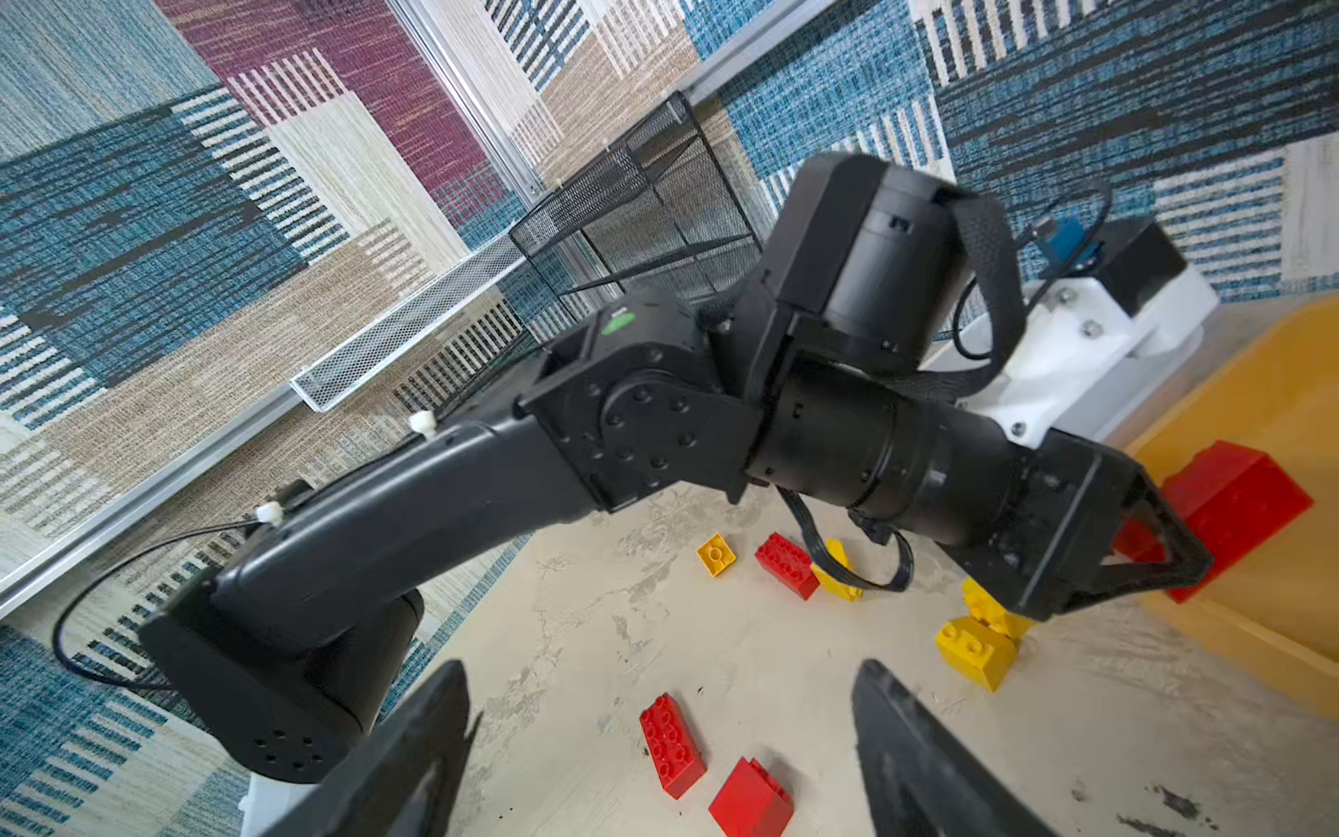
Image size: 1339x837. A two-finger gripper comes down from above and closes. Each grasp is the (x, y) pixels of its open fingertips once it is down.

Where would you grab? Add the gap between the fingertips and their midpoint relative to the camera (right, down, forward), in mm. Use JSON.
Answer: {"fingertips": [[648, 769], [699, 721]], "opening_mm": 55, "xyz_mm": [10, 257, 390]}

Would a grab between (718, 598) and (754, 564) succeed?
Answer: No

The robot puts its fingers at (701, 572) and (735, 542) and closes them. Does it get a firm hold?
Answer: Yes

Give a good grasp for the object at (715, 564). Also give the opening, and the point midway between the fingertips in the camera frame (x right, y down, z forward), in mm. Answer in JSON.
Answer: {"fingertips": [[702, 577], [740, 545]], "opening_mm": 52, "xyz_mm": [64, 149, 506]}

